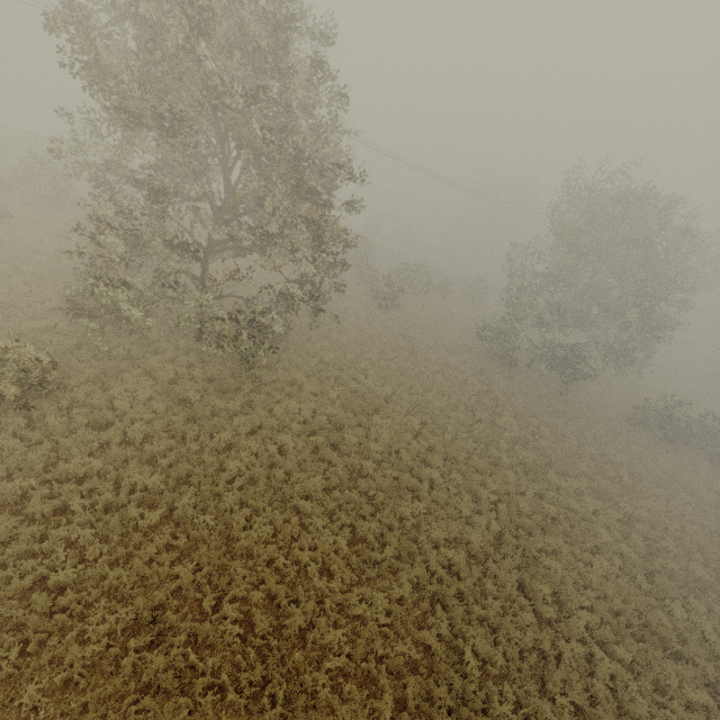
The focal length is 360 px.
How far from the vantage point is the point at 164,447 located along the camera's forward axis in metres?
11.9

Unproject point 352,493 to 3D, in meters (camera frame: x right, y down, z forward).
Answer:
(-0.27, 4.90, 13.23)

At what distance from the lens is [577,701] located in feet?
31.8

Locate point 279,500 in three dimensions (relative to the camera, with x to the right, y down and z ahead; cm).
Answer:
(-268, 467, 1200)

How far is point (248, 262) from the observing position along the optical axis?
2805 cm

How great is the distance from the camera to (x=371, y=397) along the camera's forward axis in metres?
18.8

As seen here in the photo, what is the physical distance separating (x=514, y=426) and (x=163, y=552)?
18.1 m

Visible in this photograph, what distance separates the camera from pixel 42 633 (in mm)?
7613

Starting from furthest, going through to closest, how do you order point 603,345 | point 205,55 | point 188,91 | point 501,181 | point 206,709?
point 501,181 > point 603,345 > point 188,91 > point 205,55 > point 206,709

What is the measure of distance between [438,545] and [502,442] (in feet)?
26.3

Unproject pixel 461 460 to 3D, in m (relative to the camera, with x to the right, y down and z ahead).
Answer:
(4.78, 4.73, 16.91)

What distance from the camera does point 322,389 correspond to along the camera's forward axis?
17953 mm

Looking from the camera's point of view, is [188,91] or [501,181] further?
[501,181]

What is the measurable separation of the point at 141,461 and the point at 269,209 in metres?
9.22

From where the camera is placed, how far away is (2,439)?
10.5m

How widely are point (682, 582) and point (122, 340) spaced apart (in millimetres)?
25872

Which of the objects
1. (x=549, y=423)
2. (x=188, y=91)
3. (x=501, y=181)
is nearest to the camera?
(x=188, y=91)

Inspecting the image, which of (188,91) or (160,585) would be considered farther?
(188,91)

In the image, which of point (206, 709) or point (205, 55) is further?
point (205, 55)
